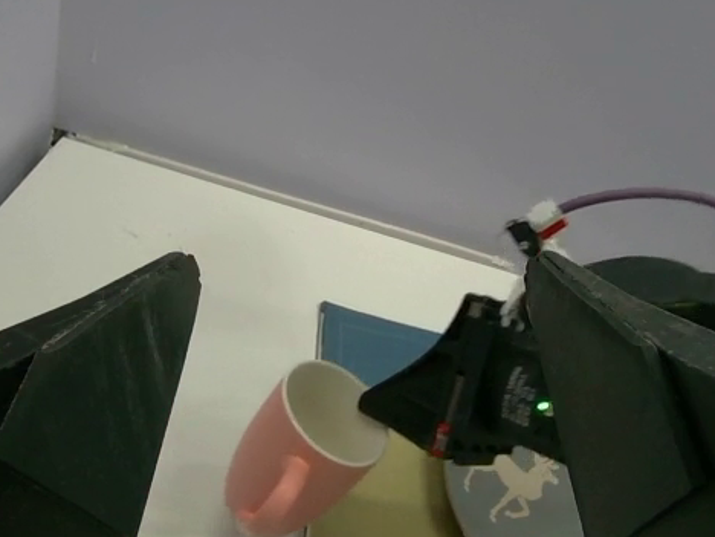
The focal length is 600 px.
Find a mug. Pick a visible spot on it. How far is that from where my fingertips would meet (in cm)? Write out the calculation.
Where the fingertips would meet: pixel (362, 262), depth ≈ 14.9 cm
Mug: pixel (309, 447), depth ≈ 34.9 cm
Ahead = object depth - fingertip depth = 34.9 - 14.9 = 20.0 cm
Right of the fingertips ≈ -3.9 cm
Down from the fingertips ≈ 13.0 cm
Distance = √(ahead² + right² + down²) = √(20.0² + (-3.9)² + 13.0²) = 24.2 cm
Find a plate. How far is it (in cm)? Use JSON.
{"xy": [512, 505], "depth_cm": 53.5}
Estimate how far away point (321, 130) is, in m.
0.755
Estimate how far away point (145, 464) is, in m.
0.118
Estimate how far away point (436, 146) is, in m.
0.767
